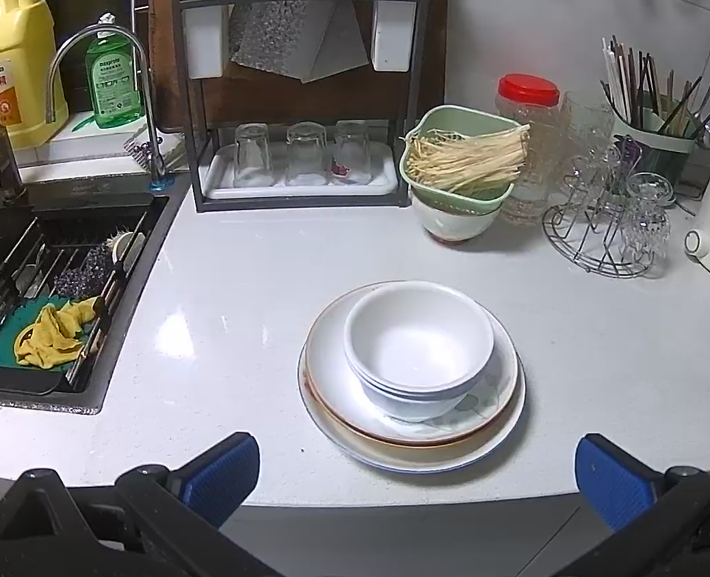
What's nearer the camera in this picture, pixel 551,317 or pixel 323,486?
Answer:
Pixel 323,486.
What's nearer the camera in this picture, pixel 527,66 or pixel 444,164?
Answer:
Pixel 444,164.
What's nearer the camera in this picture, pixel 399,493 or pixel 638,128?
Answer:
Pixel 399,493.
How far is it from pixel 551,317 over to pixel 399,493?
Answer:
28.0 cm.
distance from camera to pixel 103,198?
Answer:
72.1 cm.
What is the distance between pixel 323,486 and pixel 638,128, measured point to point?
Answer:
66.3 cm.
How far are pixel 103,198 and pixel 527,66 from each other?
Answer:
68.2 cm.
